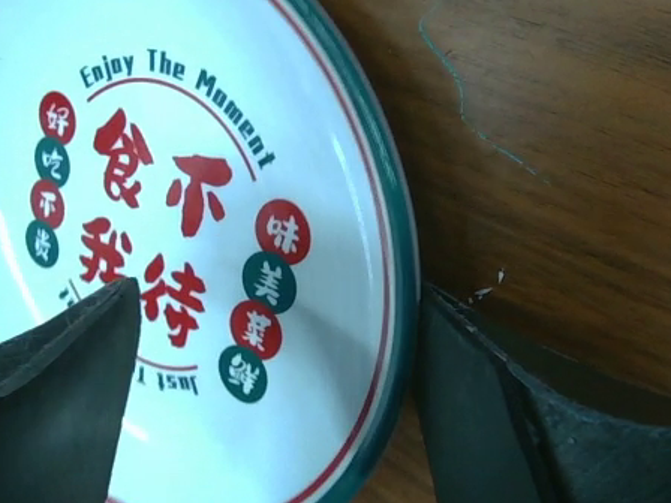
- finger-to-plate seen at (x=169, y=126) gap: 0.06 m.
